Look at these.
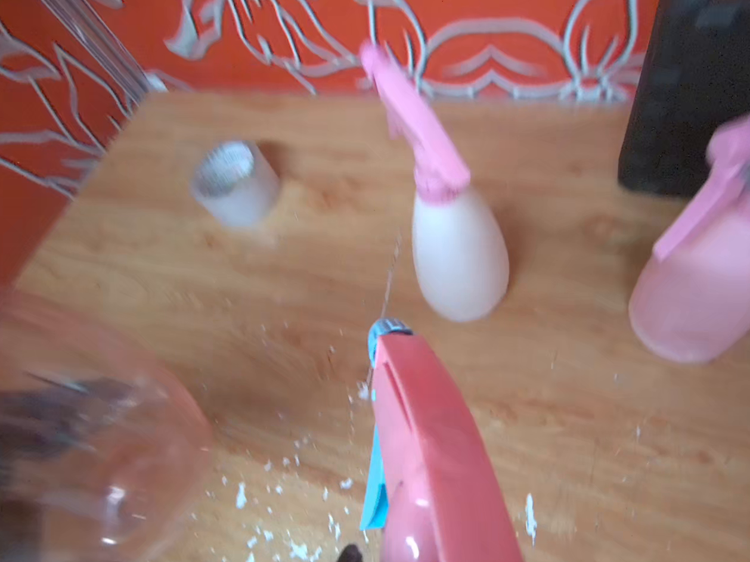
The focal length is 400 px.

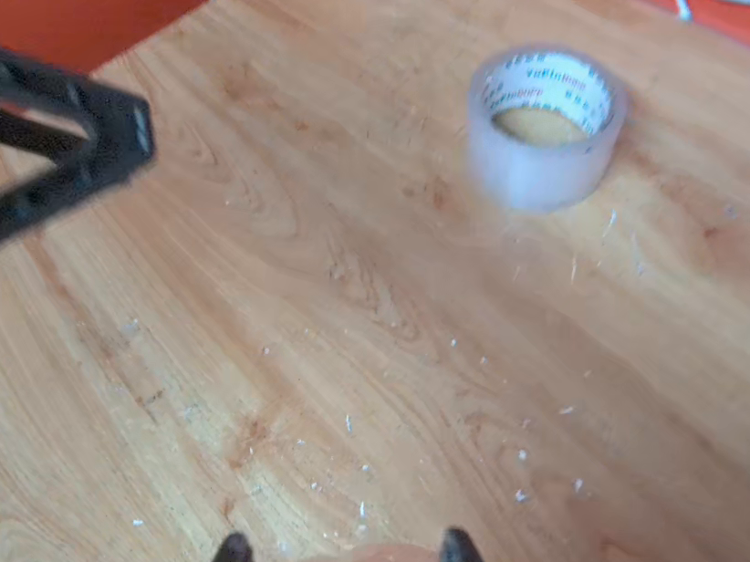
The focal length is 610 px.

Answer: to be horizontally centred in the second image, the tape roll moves left.
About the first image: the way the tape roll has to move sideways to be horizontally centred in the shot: right.
